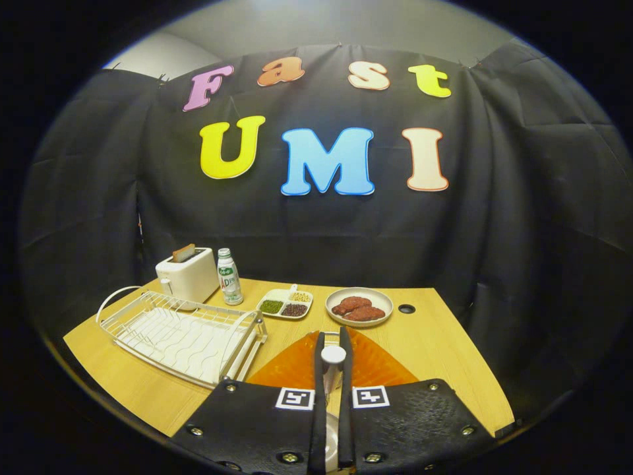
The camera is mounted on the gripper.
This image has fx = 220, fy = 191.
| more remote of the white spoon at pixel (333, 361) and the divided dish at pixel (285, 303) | The divided dish |
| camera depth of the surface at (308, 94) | 70.7cm |
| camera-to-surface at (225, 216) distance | 84.1cm |
